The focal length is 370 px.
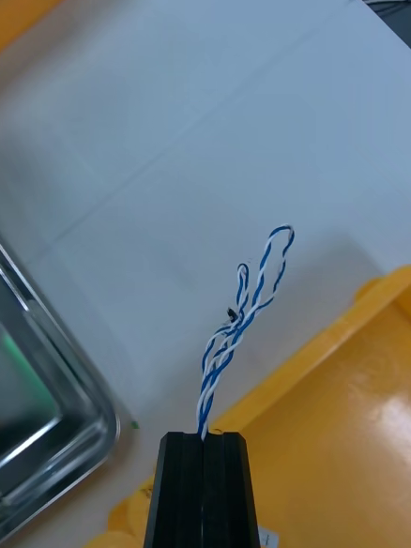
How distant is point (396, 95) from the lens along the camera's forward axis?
360mm

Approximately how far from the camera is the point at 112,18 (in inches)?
15.16

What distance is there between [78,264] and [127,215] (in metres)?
0.069

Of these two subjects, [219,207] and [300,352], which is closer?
[300,352]

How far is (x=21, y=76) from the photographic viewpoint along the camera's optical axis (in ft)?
1.271

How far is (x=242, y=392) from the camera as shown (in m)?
0.353

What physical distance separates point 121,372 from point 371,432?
239 millimetres

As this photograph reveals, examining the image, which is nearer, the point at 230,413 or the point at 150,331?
the point at 230,413

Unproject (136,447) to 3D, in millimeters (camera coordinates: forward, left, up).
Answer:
(358, 66, -166)

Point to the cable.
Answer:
(234, 334)

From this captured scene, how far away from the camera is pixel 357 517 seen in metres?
0.335

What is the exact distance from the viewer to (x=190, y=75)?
1.232 feet

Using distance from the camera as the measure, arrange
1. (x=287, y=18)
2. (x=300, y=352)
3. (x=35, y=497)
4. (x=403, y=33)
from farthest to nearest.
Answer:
(x=403, y=33)
(x=287, y=18)
(x=35, y=497)
(x=300, y=352)

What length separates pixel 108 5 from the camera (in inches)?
15.21

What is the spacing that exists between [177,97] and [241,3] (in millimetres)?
121

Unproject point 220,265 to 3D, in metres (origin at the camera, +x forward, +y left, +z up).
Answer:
(0.362, -0.014, 0.009)

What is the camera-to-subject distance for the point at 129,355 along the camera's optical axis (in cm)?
36.3

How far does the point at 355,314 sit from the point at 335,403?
0.344ft
